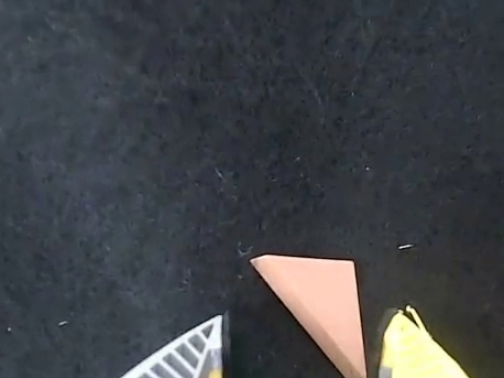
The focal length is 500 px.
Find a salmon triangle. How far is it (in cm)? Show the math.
Position in the image: (316, 301)
Edge pixels: (302, 325), (356, 280)
Span in pixels = sqrt((356 - 302)^2 + (325 - 280)^2) = 70 px
True span ≈ 2.3 cm
Distance = focal length * true span / span in pixels = 500 * 2.3 / 70 = 16.4 cm
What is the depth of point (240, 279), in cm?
16.5
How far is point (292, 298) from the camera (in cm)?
16.3
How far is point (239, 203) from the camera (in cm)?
16.5
